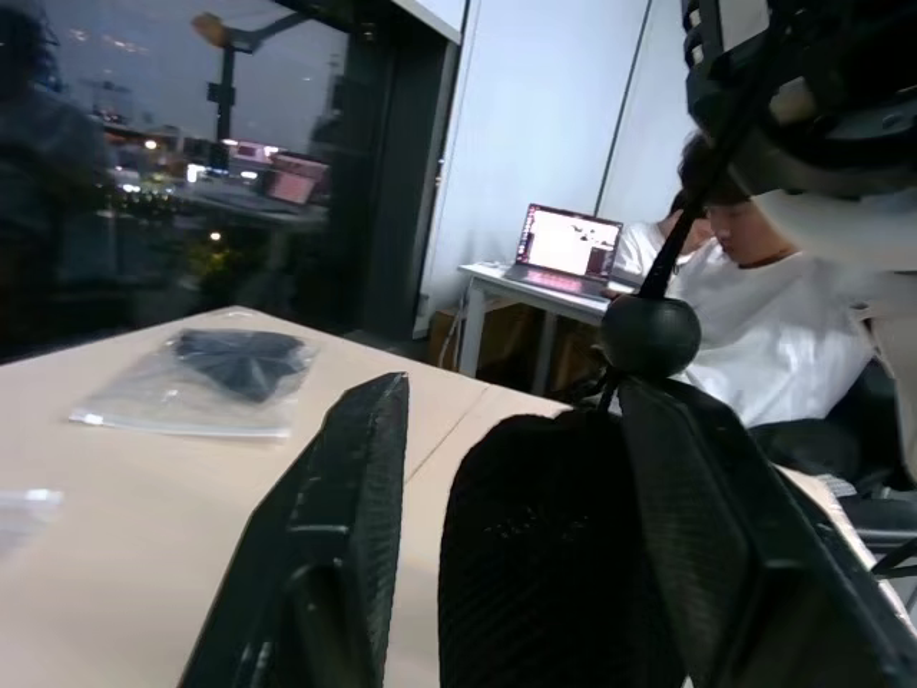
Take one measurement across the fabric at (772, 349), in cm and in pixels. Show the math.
Real span ≈ 27.0 cm
Endpoints: (765, 266), (779, 421)
Span in the image = √((779 − 765)² + (421 − 266)²) = 156 px
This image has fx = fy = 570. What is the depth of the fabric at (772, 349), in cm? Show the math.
Distance from the camera = focal length × real span / span in the image = 570 × 27.0 / 156 = 98.7 cm
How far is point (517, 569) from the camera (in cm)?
10.6
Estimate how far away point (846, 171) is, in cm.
10.4
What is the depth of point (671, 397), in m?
0.09
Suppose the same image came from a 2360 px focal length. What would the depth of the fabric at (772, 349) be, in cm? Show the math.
Distance from the camera = focal length × real span / span in the image = 2360 × 27.0 / 156 = 408.5 cm
